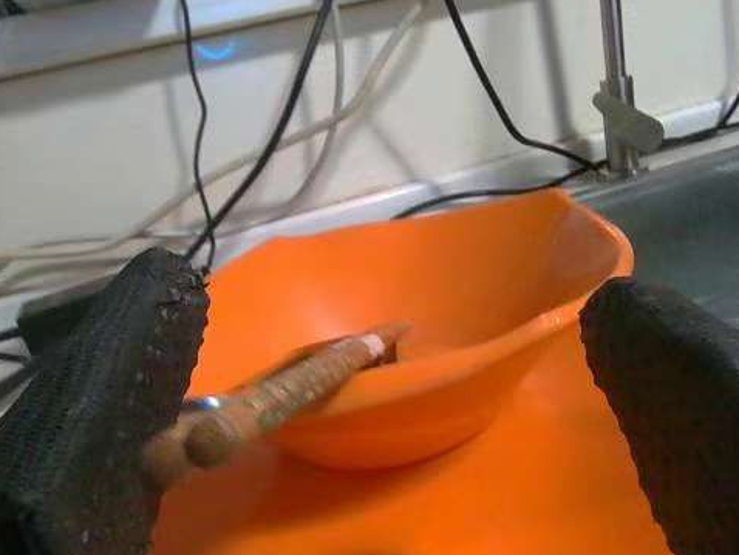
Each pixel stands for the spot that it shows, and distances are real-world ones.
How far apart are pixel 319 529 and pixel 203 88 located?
404 millimetres

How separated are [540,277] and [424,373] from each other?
0.413 ft

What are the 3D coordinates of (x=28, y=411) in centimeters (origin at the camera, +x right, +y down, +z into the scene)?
(-3.5, 1.4, 6.2)

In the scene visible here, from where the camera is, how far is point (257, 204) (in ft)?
1.77

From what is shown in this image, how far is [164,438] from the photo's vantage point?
0.08m

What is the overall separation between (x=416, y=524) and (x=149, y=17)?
1.404ft

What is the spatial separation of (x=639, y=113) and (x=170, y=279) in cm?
52.1

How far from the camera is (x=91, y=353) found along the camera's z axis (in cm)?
7.0

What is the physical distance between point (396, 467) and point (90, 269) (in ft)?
1.24

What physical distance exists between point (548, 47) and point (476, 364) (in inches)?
19.96

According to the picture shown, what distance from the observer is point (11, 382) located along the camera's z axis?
0.38m

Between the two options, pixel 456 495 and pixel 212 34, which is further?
pixel 212 34

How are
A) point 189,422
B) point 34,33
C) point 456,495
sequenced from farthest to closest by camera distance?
point 34,33, point 456,495, point 189,422

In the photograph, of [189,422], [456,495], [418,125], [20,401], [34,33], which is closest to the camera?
[20,401]

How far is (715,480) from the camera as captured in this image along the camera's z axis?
0.234ft

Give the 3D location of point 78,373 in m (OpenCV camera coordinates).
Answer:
(-0.032, 0.011, 0.066)

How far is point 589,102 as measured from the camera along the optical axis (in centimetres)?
61.0

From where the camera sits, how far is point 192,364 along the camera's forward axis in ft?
0.31

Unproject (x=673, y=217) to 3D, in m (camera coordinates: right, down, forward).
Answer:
(0.262, -0.052, 0.541)

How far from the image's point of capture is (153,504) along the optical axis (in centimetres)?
7.5

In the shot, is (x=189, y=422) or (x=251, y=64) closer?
(x=189, y=422)

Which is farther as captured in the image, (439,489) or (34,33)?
(34,33)

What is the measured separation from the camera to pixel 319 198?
0.56 meters
